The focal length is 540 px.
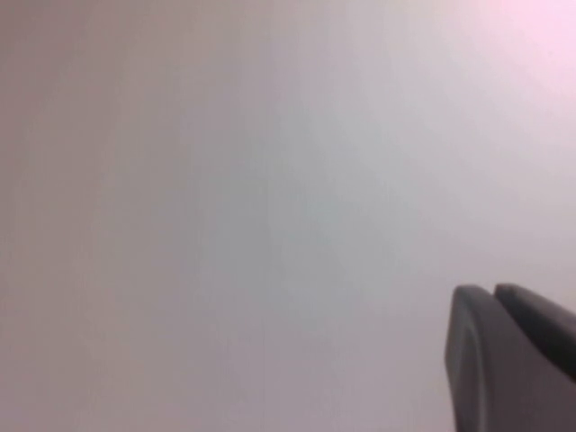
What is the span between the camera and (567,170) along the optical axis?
1.517 feet

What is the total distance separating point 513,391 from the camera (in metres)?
0.075

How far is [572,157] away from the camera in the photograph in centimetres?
46.4

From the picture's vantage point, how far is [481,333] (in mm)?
94

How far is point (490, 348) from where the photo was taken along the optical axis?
0.289ft

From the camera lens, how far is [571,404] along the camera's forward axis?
0.072 meters

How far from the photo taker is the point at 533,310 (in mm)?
100

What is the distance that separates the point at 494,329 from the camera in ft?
0.304

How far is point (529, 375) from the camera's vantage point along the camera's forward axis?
7.9 centimetres
